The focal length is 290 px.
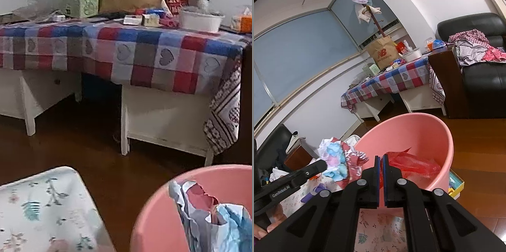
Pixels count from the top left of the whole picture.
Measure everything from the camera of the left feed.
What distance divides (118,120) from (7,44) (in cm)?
69.4

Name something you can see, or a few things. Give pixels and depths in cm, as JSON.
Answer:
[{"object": "checked-cloth table", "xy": [116, 47], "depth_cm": 99.6}]

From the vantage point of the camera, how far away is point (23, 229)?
0.855 ft

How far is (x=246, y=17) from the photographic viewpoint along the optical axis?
111.9cm

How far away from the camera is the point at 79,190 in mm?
296

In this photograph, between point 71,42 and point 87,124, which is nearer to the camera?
point 71,42

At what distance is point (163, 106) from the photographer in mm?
1073

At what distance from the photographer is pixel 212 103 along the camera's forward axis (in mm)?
893

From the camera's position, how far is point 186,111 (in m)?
1.031

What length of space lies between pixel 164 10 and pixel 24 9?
2.191 feet

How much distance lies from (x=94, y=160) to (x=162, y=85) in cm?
44.1

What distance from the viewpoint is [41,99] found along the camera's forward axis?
4.768 feet

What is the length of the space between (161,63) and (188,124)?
0.833 feet

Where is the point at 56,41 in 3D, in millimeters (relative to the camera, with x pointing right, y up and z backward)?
(-285, 340, -1110)

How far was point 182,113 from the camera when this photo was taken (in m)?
1.044

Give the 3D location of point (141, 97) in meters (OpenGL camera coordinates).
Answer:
(0.053, 0.106, -1.091)

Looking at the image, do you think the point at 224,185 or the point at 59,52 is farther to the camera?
the point at 59,52
